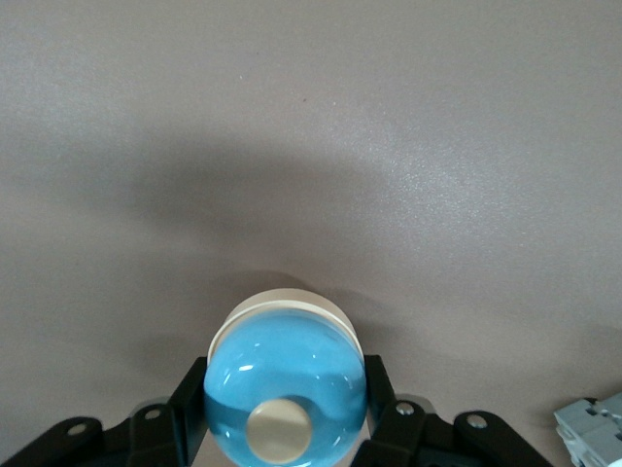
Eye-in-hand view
Judging from the image, how far is the bell at pixel 286,385 from the grey connector at pixel 594,428 (inches)? No need to be exact. Leave out the unit.
5

Looking at this photo, what's the depth of the bell at pixel 286,385 (inches)? No need to be exact. Leave out the unit.
5

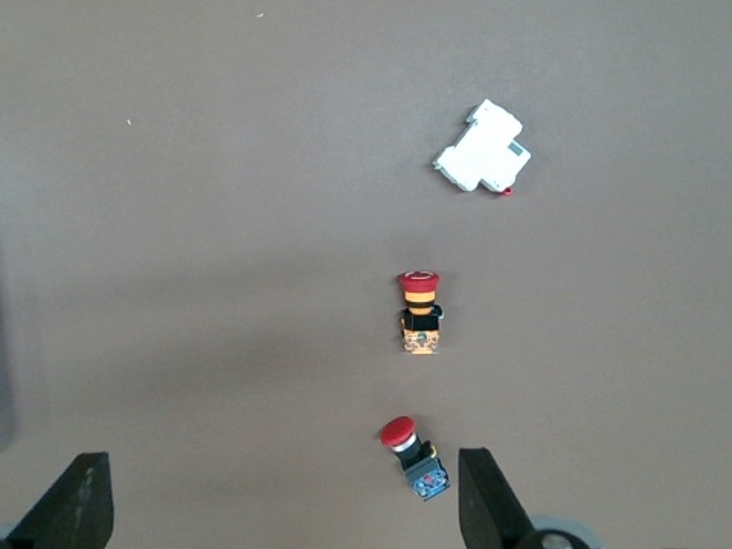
Judging from the image, how far is the white block at pixel 487,150 from point 247,275 (inches)? No need to be exact. Leave out the unit.
10

Looking at this photo, what's the depth of the white block at pixel 487,150 (inches)? No need to be exact. Leave out the unit.
21

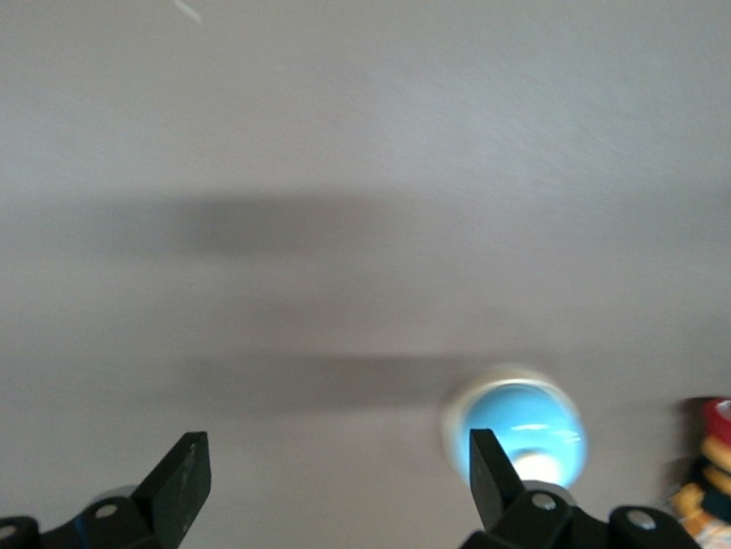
Judging from the image, how far is point 483,53 from the tray at pixel 340,474 (inches)? No need to be exact. Leave out the unit.
9

Looking at this photo, what's the depth of point 27,442 (inches)? No need to be exact. Leave out the unit.
10

